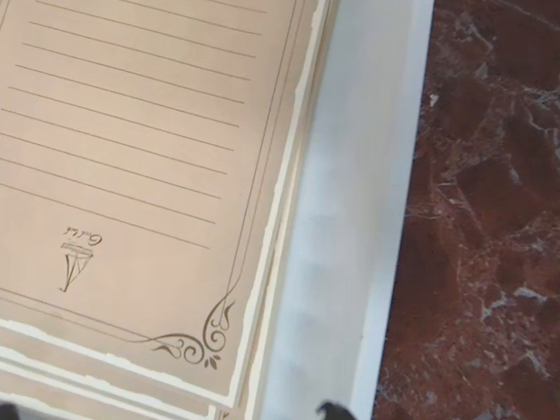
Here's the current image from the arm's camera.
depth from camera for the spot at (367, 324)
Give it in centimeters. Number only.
20.7
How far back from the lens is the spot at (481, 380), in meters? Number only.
0.289
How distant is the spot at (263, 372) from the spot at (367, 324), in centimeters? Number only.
7.6
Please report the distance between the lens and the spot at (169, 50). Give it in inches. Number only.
10.4
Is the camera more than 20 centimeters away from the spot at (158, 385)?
Yes
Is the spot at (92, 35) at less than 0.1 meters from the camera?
No
